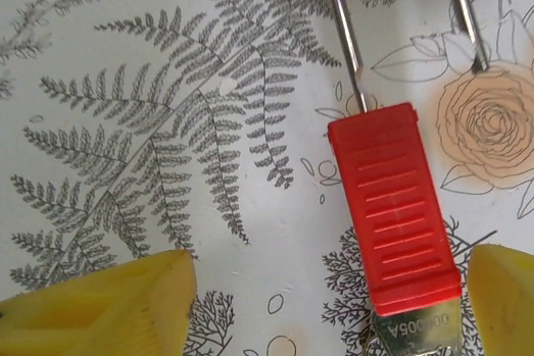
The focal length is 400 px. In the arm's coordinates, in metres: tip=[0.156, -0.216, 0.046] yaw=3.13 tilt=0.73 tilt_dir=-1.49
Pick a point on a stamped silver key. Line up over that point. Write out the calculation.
Stamped silver key: at (418, 333)
Going straight down, the gripper lands at: (340, 258)
Offset right in the picture ≈ 0.023 m
Offset up in the picture ≈ -0.022 m
Picture right, in the arm's axes = (cos(yaw), sin(yaw)) = (cos(3.13), sin(3.13)) = (-1.000, 0.012)
Picture up, in the arm's axes = (-sin(yaw), cos(yaw)) = (-0.012, -1.000)
Move = offset right × picture right + offset up × picture up = 0.023 × (-1.000, 0.012) + (-0.022) × (-0.012, -1.000) = (-0.023, 0.022) m
Target = tip + move = (0.156, -0.216) + (-0.023, 0.022) = (0.133, -0.194) m
Distance to move = √((-0.023)² + 0.022²) = 0.032 m
Lined up before the move (within 0.02 m)? 0.032 ≥ 0.02, so no
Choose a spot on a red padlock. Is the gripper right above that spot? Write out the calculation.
Red padlock: at (394, 208)
Going straight down, the gripper lands at: (340, 258)
Offset right in the picture ≈ 0.017 m
Offset up in the picture ≈ 0.013 m
Picture right, in the arm's axes = (cos(yaw), sin(yaw)) = (cos(3.13), sin(3.13)) = (-1.000, 0.012)
Picture up, in the arm's axes = (-sin(yaw), cos(yaw)) = (-0.012, -1.000)
Move = offset right × picture right + offset up × picture up = 0.017 × (-1.000, 0.012) + 0.013 × (-0.012, -1.000) = (-0.017, -0.013) m
Target = tip + move = (0.156, -0.216) + (-0.017, -0.013) = (0.139, -0.229) m
Distance to move = √((-0.017)² + (-0.013)²) = 0.021 m
Lined up (within 0.02 m)? 0.021 ≥ 0.02, so no
